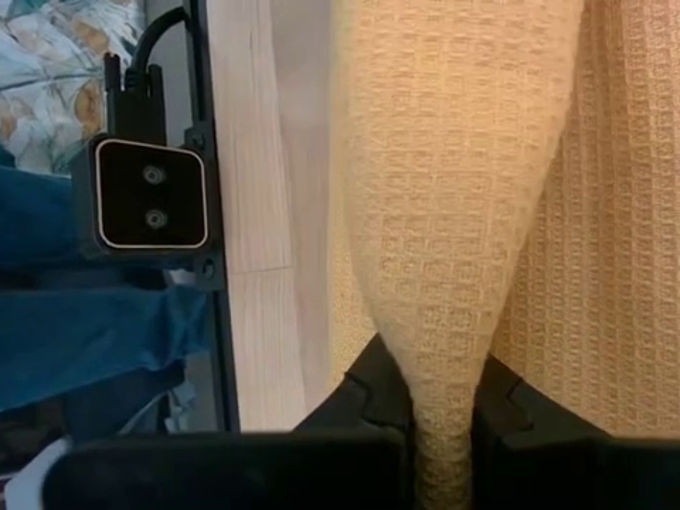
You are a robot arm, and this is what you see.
From the viewpoint of this photo, pixel 514,78 is 3.1 in away.
The camera is separated from pixel 274,255 by 7.5 in.
The actual distance between pixel 308,318 and pixel 208,295 is close to 2.8 in.
